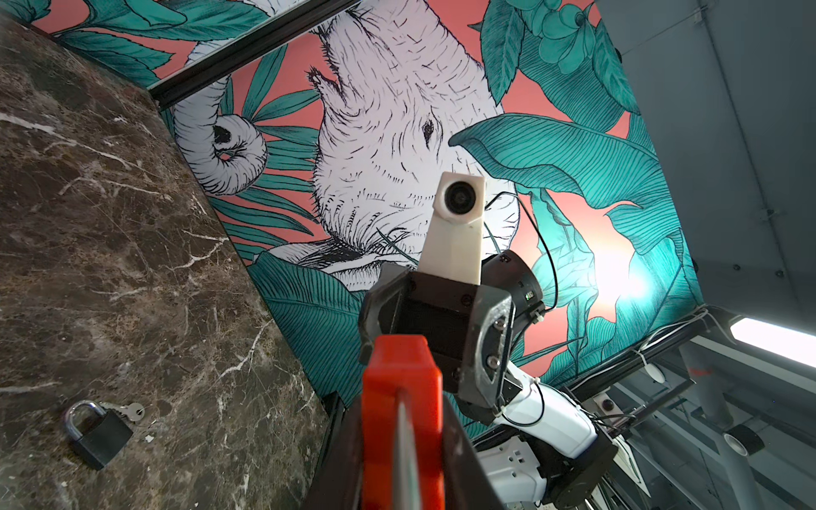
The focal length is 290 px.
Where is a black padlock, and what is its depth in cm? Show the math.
Pixel: (97, 445)
Edge pixels: (69, 408), (117, 453)
Apparent span = sqrt((117 - 69)^2 + (453 - 408)^2) = 66 px
Physical span: about 5.1 cm
Depth = focal length * physical span / apparent span = 290 * 5.1 / 66 = 22.4 cm
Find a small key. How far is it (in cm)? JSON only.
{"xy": [134, 411], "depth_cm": 27.2}
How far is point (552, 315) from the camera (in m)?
0.715
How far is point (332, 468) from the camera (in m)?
0.064
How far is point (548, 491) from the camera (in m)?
0.386
